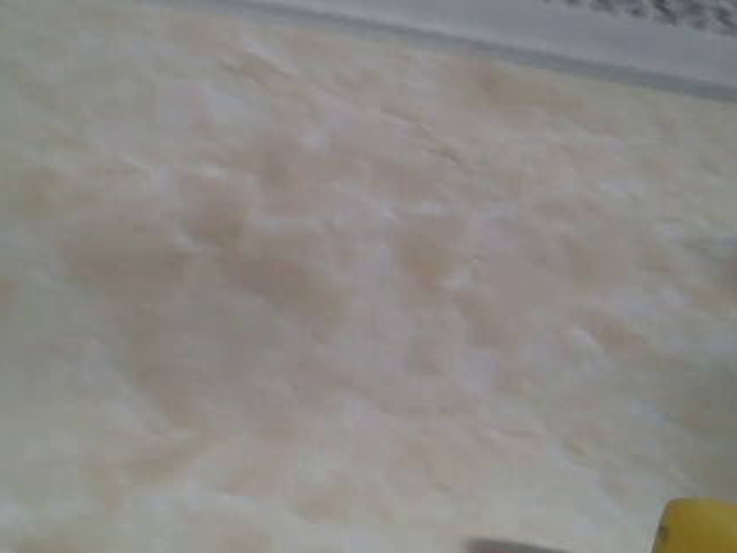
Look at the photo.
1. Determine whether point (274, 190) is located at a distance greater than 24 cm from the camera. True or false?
True.
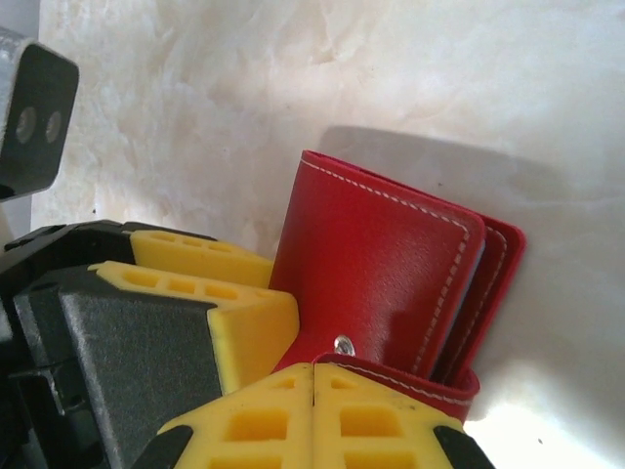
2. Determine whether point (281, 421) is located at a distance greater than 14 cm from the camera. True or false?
False.
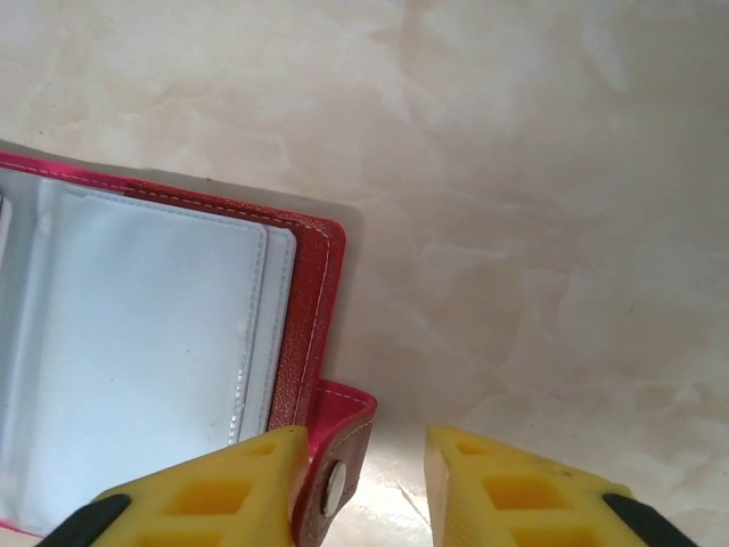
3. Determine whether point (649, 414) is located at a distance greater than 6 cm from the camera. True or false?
True.
